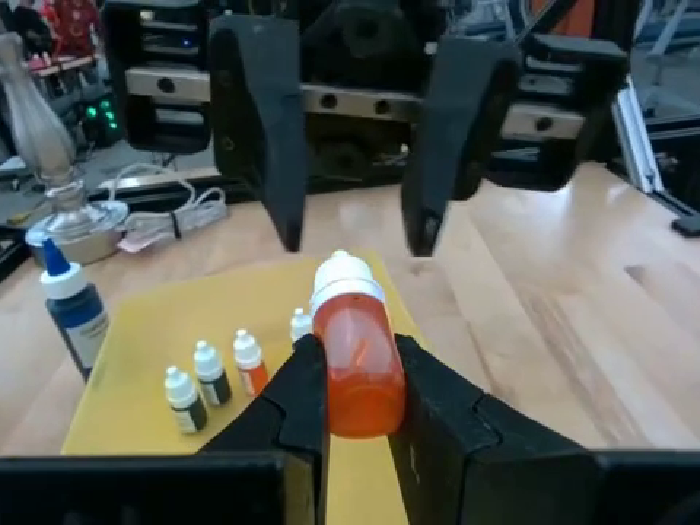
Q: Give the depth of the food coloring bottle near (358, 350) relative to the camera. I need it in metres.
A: 0.093 metres
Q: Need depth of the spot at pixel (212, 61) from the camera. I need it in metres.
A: 0.150 metres
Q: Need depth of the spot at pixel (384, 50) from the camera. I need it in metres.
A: 0.169 metres
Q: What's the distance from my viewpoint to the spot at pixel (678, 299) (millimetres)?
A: 373 millimetres
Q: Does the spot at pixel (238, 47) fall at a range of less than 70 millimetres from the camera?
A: No
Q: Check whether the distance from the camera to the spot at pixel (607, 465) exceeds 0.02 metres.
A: Yes
